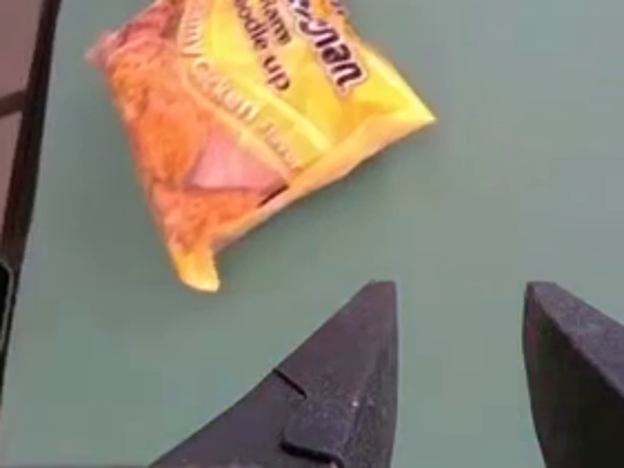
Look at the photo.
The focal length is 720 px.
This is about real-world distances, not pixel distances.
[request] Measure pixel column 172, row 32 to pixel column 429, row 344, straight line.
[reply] approx 17.1 cm
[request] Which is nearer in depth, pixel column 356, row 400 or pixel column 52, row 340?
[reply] Pixel column 356, row 400, by the look of it.
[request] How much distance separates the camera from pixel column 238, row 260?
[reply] 30.5 cm or so.
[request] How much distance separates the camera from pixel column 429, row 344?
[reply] 25.5 cm or so.
